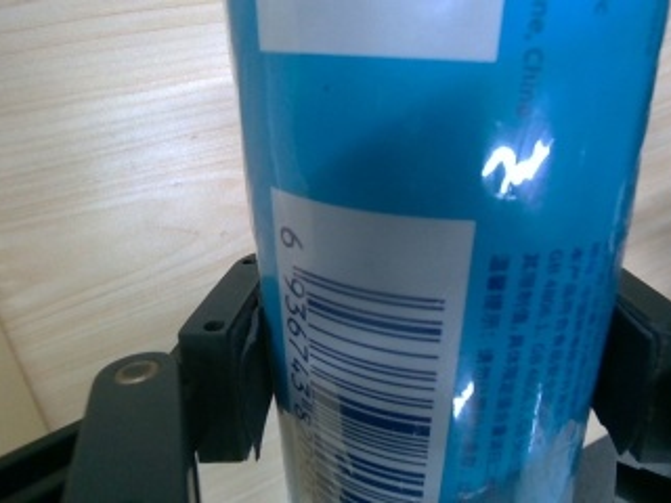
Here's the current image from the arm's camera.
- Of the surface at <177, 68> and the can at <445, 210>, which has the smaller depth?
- The can at <445, 210> is nearer.
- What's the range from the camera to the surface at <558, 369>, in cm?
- About 6.1 cm from the camera.
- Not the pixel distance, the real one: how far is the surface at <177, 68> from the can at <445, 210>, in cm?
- Roughly 23.9 cm.
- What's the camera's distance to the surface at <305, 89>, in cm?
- Close to 5.1 cm.
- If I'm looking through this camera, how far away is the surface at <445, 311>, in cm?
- The depth is 5.5 cm.
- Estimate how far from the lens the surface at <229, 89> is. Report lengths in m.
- Approximately 0.256 m.
